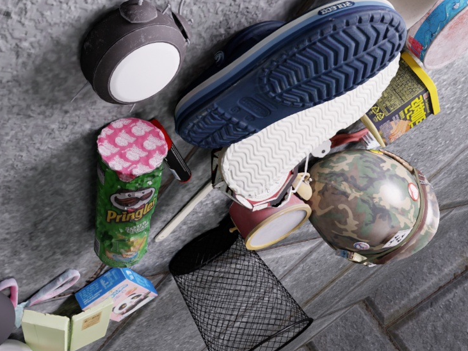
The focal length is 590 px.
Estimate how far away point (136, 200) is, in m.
0.642
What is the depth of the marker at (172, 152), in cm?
69.8
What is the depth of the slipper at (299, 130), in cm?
70.3
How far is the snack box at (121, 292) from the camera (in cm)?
97.0
